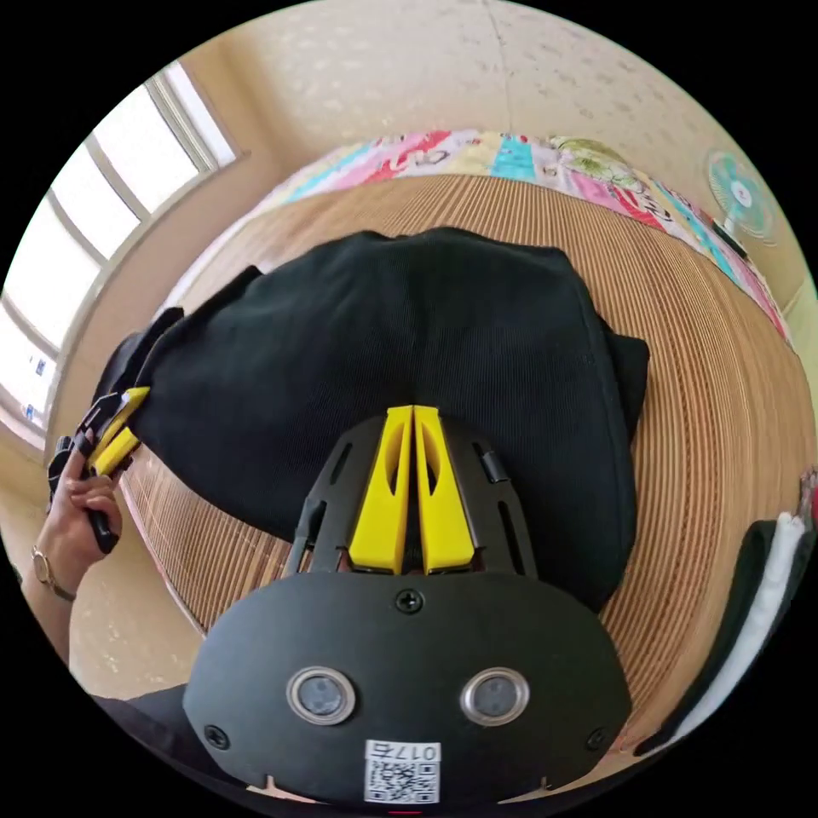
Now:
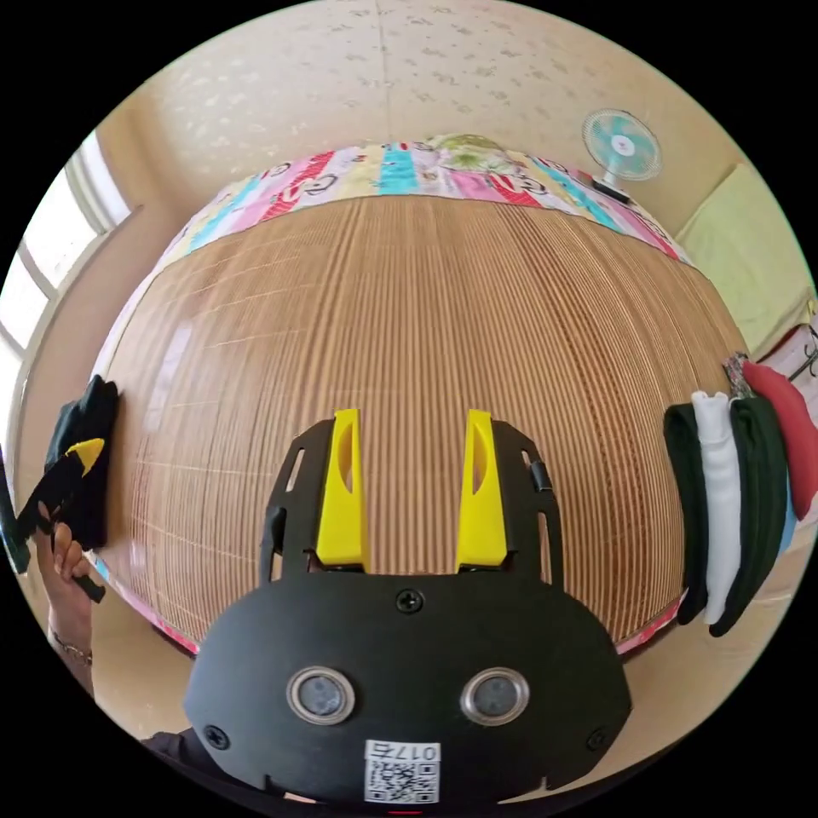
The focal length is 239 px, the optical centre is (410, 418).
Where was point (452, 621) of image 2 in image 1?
on the gripper
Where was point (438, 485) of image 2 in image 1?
hidden
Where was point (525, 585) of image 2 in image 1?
on the gripper
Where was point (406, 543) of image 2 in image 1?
hidden
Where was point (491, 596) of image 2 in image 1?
on the gripper
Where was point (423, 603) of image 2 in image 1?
on the gripper
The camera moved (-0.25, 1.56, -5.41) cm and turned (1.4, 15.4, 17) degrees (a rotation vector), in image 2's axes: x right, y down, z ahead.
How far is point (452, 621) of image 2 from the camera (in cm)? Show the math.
In image 1: it moves with the camera, so can't triangulate
Depth ≈ 4.1 cm
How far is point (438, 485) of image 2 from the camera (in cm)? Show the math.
In image 1: hidden, so can't triangulate
Depth ≈ 19.9 cm
